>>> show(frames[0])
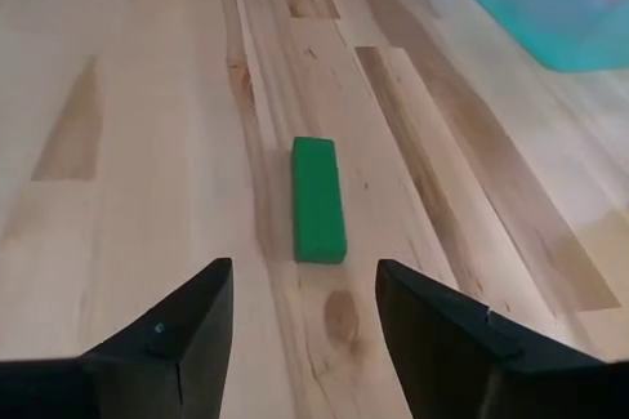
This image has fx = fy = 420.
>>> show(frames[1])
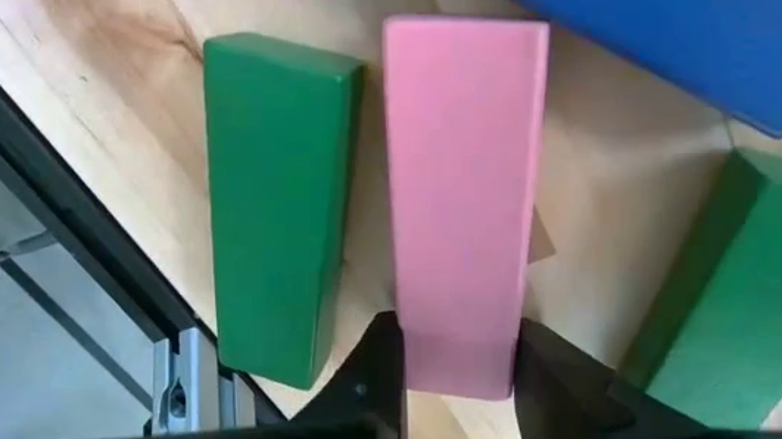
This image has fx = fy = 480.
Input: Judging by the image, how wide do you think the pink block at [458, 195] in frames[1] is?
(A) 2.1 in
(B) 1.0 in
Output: B
